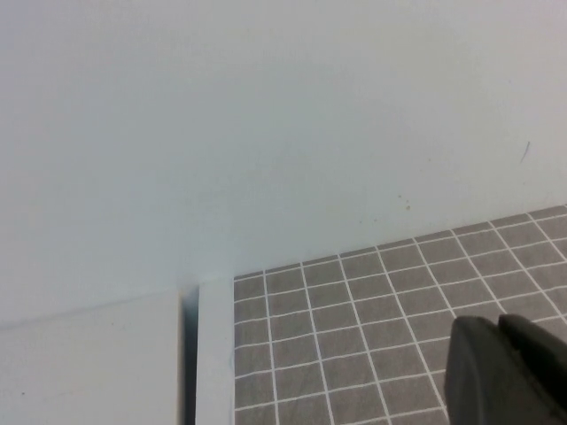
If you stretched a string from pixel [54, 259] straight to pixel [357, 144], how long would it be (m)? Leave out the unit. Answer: 0.384
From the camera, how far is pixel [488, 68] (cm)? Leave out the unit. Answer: 57.4
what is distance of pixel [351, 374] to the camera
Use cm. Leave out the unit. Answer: 52.9
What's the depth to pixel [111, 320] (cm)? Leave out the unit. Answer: 67.2
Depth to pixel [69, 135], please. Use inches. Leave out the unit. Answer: 21.8
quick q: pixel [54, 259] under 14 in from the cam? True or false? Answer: false
